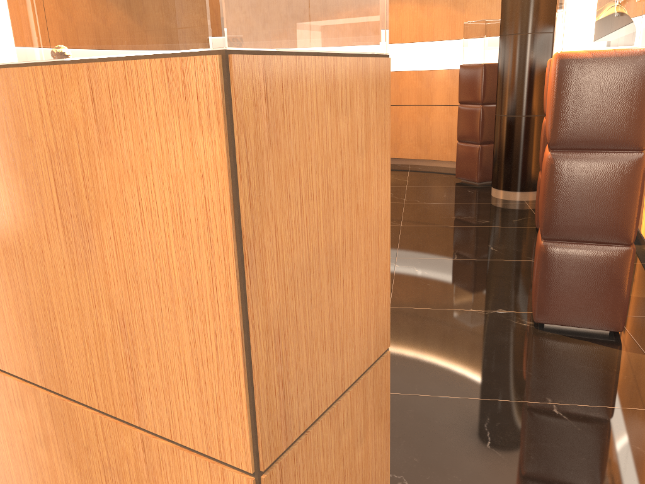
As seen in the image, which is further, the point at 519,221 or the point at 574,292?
the point at 519,221

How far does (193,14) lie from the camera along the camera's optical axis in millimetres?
577

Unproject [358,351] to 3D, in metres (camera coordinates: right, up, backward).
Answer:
(0.06, -0.18, -0.92)

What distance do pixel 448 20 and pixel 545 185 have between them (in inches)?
231

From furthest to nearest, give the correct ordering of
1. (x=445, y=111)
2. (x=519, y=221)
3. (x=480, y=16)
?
(x=445, y=111) → (x=480, y=16) → (x=519, y=221)

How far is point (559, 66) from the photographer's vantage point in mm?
2771

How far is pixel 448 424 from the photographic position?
7.70 feet

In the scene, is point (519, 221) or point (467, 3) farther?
point (467, 3)

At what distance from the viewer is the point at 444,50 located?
818 cm

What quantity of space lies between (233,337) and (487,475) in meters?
1.72

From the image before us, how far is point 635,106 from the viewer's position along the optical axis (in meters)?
2.70

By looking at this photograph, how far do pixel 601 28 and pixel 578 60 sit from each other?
0.57ft

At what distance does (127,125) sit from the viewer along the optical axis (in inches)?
26.2

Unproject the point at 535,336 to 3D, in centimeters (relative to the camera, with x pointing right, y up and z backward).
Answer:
(118, -52, -309)

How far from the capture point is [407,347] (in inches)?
119

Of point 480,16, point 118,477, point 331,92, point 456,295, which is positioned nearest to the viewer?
point 331,92

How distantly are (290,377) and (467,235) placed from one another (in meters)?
4.50

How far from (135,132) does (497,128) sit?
243 inches

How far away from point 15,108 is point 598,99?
270cm

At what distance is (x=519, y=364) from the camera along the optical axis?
2.80 m

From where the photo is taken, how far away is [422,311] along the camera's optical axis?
3463 mm

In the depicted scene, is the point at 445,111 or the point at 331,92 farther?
the point at 445,111

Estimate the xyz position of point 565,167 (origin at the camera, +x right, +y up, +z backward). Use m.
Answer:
(1.26, 0.39, -2.88)
